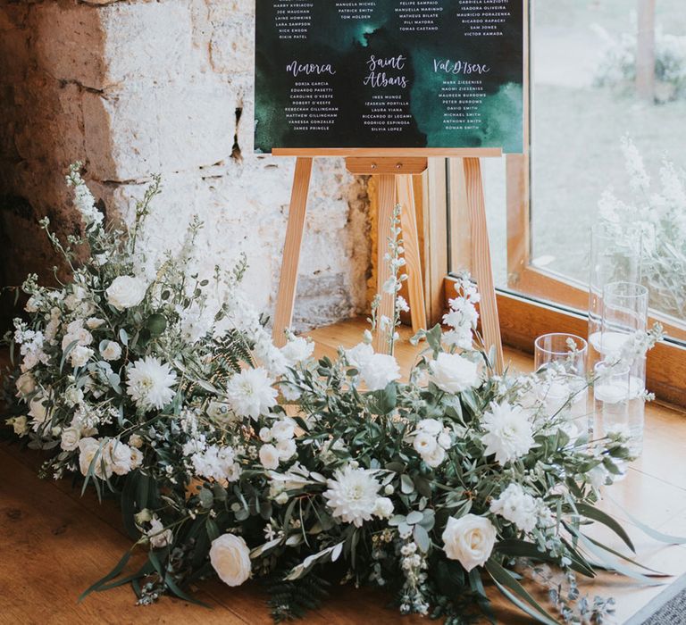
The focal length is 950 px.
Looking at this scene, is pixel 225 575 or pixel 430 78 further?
pixel 430 78

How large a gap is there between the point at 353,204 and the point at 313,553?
5.77 ft

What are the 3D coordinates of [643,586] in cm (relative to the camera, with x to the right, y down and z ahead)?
(62, 56, 195)

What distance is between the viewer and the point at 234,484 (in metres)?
1.96

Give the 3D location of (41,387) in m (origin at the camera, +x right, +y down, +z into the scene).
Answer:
(-0.73, 0.18, 2.29)

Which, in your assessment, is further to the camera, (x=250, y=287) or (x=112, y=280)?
(x=250, y=287)

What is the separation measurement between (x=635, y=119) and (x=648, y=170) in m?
0.15

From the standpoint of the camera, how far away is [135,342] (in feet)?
7.29

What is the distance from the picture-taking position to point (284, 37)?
2641 millimetres

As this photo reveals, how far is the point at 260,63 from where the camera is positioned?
2660 mm

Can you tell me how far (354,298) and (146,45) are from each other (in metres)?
1.24

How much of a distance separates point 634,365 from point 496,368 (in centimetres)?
45

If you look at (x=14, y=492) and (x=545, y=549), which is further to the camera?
(x=14, y=492)

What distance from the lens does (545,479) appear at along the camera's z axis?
75.9 inches

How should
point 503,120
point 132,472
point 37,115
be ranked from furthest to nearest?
1. point 37,115
2. point 503,120
3. point 132,472

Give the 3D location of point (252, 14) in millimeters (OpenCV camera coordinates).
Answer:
(-293, -962, 3064)

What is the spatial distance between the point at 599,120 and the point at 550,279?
557mm

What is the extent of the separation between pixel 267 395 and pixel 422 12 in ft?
4.13

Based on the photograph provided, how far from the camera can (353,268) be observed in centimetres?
356

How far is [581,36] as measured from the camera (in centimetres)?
286

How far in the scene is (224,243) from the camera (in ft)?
10.4

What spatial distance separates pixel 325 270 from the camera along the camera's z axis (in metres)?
3.49

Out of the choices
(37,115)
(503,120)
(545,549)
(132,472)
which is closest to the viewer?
(545,549)
